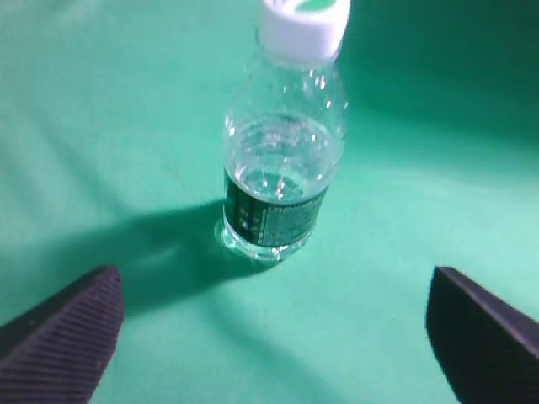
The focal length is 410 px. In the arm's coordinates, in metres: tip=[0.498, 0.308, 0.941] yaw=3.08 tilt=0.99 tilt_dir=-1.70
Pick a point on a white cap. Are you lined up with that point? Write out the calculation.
White cap: at (301, 31)
Where the gripper would land if it went straight down: (248, 393)
Offset right in the picture ≈ 0.009 m
Offset up in the picture ≈ 0.103 m
Picture right, in the arm's axes = (cos(yaw), sin(yaw)) = (cos(3.08), sin(3.08)) = (-0.998, 0.062)
Picture up, in the arm's axes = (-sin(yaw), cos(yaw)) = (-0.062, -0.998)
Move = offset right · picture right + offset up · picture up = 0.009 · (-0.998, 0.062) + 0.103 · (-0.062, -0.998) = (-0.015, -0.102) m
New position = tip + move = (0.498, 0.308) + (-0.015, -0.102) = (0.483, 0.206) m
Length of the move = √((-0.015)² + (-0.102)²) = 0.103 m
Lined up (within 0.02 m)? 0.103 ≥ 0.02, so no
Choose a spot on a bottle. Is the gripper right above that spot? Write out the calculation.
Bottle: at (285, 117)
Where the gripper would land if it went straight down: (248, 393)
Offset right in the picture ≈ 0.006 m
Offset up in the picture ≈ 0.094 m
Picture right, in the arm's axes = (cos(yaw), sin(yaw)) = (cos(3.08), sin(3.08)) = (-0.998, 0.062)
Picture up, in the arm's axes = (-sin(yaw), cos(yaw)) = (-0.062, -0.998)
Move = offset right · picture right + offset up · picture up = 0.006 · (-0.998, 0.062) + 0.094 · (-0.062, -0.998) = (-0.012, -0.093) m
New position = tip + move = (0.498, 0.308) + (-0.012, -0.093) = (0.486, 0.215) m
Length of the move = √((-0.012)² + (-0.093)²) = 0.094 m
Lined up (within 0.02 m)? 0.094 ≥ 0.02, so no
